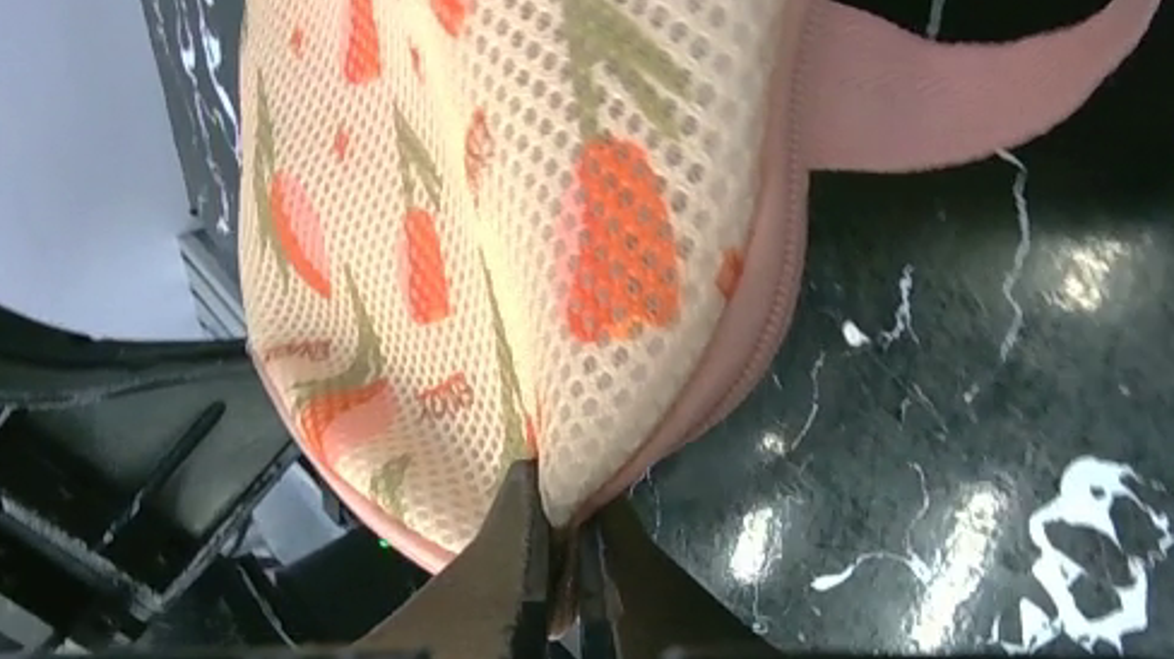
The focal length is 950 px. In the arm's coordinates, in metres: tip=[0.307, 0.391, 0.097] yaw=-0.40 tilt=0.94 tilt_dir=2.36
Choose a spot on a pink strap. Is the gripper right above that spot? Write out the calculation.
Pink strap: pixel (1004, 82)
Going straight down, the gripper lands at: (898, 311)
Gap right in the picture ≈ 0.025 m
Gap up in the picture ≈ 0.057 m
Picture right, in the arm's axes = (cos(yaw), sin(yaw)) = (cos(-0.40), sin(-0.40)) = (0.921, -0.389)
Picture up, in the arm's axes = (-sin(yaw), cos(yaw)) = (0.389, 0.921)
Move = gap right * picture right + gap up * picture up = 0.025 * (0.921, -0.389) + 0.057 * (0.389, 0.921) = (0.045, 0.043) m
Goal = tip + move = (0.307, 0.391) + (0.045, 0.043) = (0.352, 0.434) m
Length of the move = sqrt(0.045^2 + 0.043^2) = 0.062 m
Lined up (within 0.02 m)? 0.062 >= 0.02, so no
